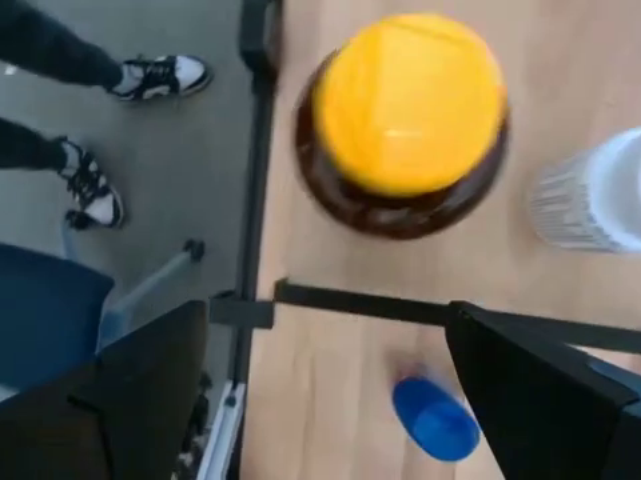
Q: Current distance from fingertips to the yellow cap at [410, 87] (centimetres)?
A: 5.9
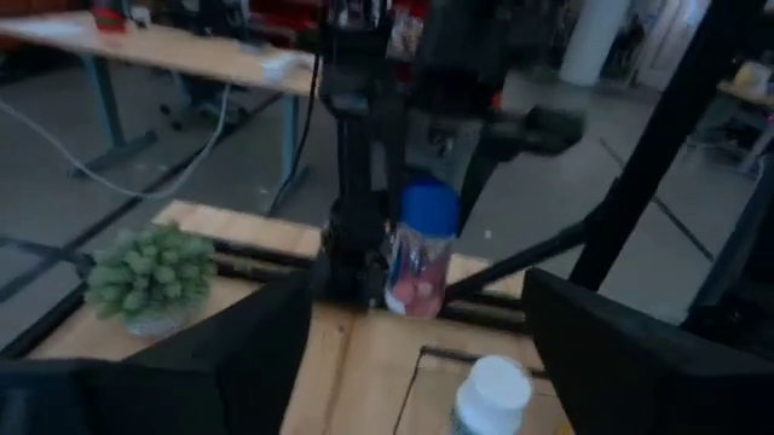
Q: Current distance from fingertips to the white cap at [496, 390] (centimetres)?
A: 20.5
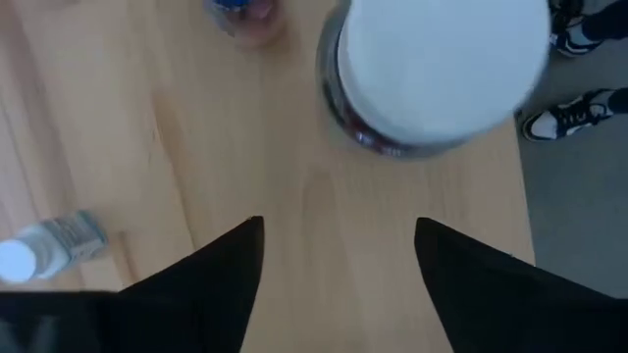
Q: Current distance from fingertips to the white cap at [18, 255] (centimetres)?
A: 31.4
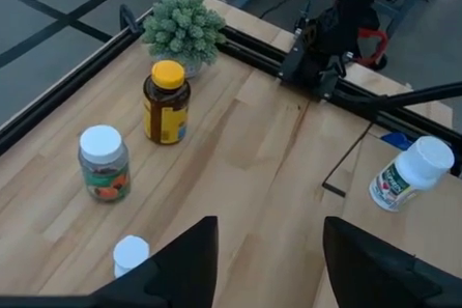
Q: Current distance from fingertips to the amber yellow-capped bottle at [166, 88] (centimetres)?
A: 42.4
